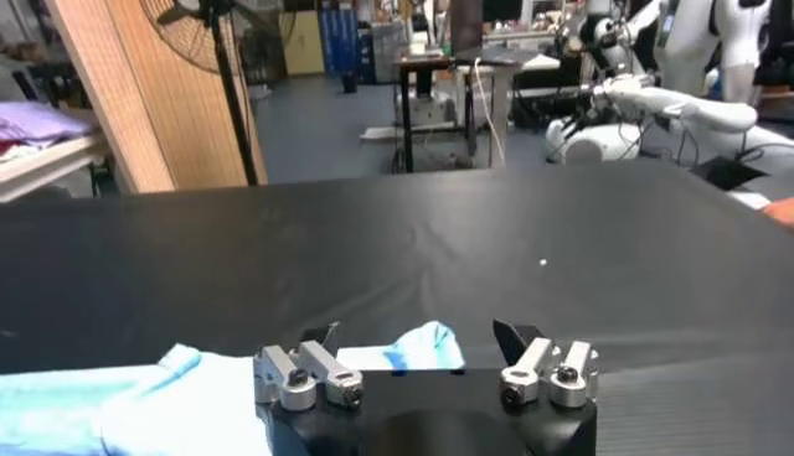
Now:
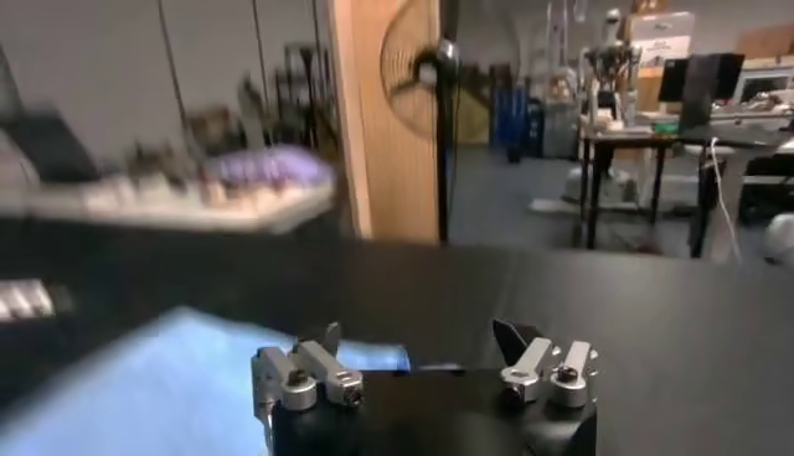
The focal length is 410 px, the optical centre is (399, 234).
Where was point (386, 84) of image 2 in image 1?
[150, 13]
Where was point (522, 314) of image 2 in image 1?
[213, 250]
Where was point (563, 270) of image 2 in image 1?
[277, 200]
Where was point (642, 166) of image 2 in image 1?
[456, 86]
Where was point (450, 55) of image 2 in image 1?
out of view
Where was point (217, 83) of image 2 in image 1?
out of view
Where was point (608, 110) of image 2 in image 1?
[424, 33]
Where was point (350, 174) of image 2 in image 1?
[104, 120]
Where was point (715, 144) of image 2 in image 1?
[478, 64]
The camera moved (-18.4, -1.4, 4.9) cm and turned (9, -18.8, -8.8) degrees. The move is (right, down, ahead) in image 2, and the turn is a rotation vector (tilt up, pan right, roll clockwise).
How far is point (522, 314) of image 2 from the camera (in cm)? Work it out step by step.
Same point in image 1: (213, 250)
Lens distortion: small
Corrected for the turn = (213, 250) rotated by (-9, 18.8, 8.8) degrees = (352, 295)
Disparity in x = 352 - 522 = -170 px
Pixels from centre = 352 - 399 = -47 px
Depth = (focal length × move right - pixels from centre × move ahead) / disparity = (410 × (-18.4) - (-47) × 4.9) / (-170) = (-7544 - (-230.3)) / (-170) = -7313.7 / (-170) = 43.0 cm
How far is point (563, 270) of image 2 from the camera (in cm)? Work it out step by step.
Same point in image 1: (277, 200)
Lens distortion: small
Corrected for the turn = (277, 200) rotated by (-9, 18.8, 8.8) degrees = (416, 258)
Disparity in x = 416 - 563 = -147 px
Pixels from centre = 416 - 399 = 17 px
Depth = (focal length × move right - pixels from centre × move ahead) / disparity = (410 × (-18.4) - 17 × 4.9) / (-147) = (-7544 - 83.3) / (-147) = -7627.3 / (-147) = 51.9 cm
